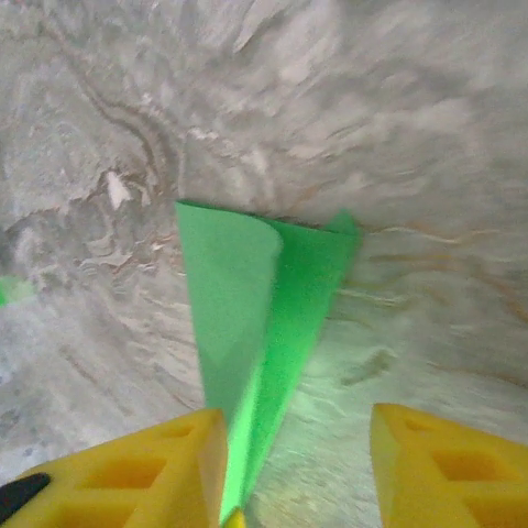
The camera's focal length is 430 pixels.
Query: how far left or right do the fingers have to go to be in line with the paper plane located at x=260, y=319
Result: 1.3 cm to the left
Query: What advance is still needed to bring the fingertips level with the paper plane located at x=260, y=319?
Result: 6.3 cm
